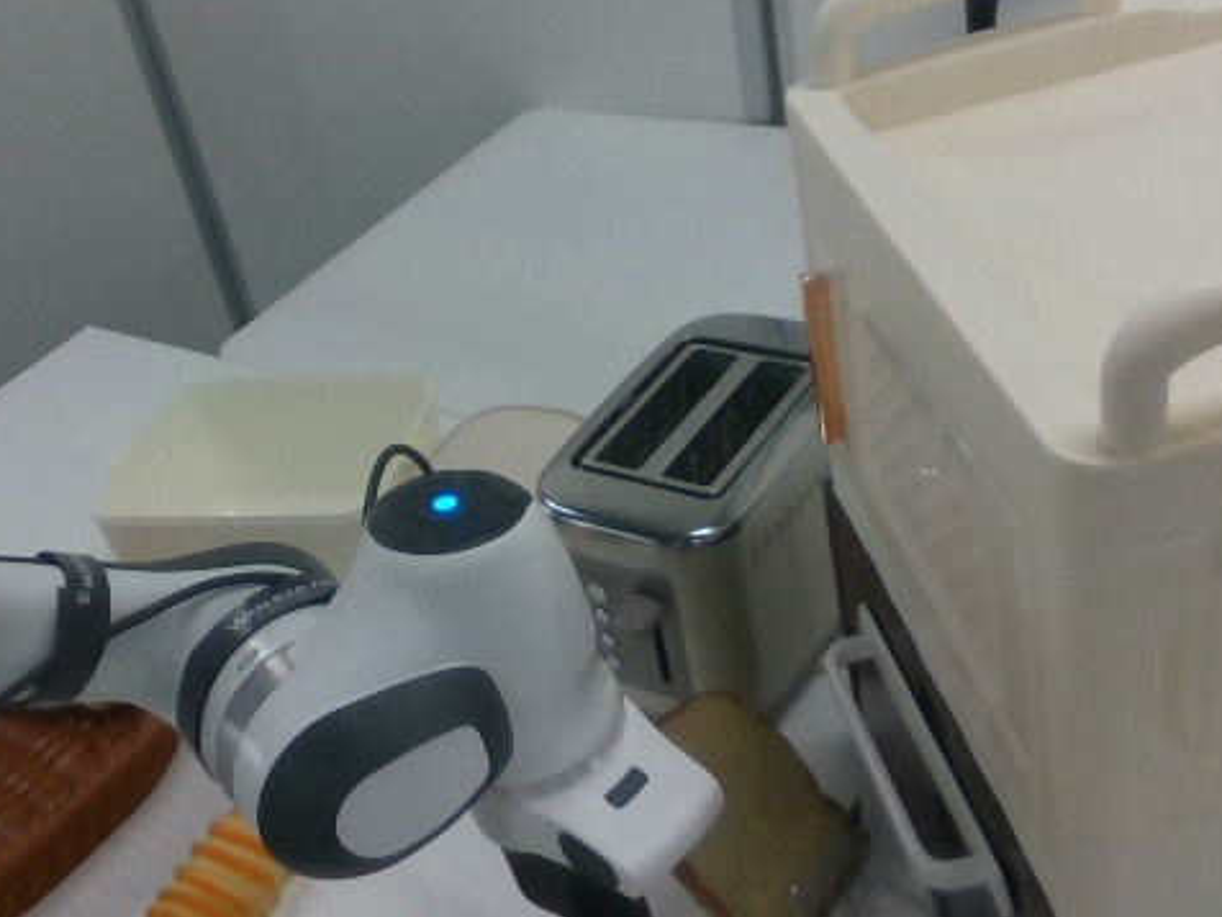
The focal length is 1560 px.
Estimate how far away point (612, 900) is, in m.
0.746
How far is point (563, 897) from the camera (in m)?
0.744
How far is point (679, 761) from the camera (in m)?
0.701
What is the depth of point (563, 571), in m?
0.664
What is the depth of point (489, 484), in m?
0.665
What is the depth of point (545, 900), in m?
0.750
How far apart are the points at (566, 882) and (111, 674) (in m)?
0.235
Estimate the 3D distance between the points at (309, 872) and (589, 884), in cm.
15.9
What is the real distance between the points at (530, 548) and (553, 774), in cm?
11.5
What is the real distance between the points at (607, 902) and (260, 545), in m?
0.238
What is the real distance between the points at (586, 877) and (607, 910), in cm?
2.6
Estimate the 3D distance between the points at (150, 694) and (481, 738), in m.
0.163
